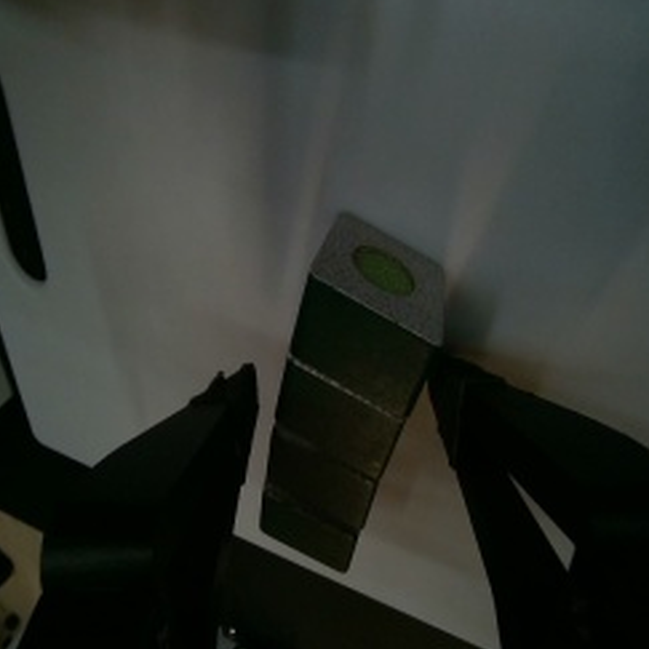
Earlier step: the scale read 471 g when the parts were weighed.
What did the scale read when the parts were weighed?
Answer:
The scale read 471 g.
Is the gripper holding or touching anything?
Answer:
The right finger appears to be against or very near the stack, but the left finger is clear of it, so nothing is gripped.
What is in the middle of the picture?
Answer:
It is a stack of dark blocks with a green circle on the top face.
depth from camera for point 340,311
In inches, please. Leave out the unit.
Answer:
4.5
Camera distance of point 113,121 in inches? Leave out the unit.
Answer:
6.2
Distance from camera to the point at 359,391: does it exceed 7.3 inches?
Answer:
no
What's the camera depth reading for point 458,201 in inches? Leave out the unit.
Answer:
5.0
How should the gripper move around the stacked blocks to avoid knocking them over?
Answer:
Slowly, without bumping the sides.
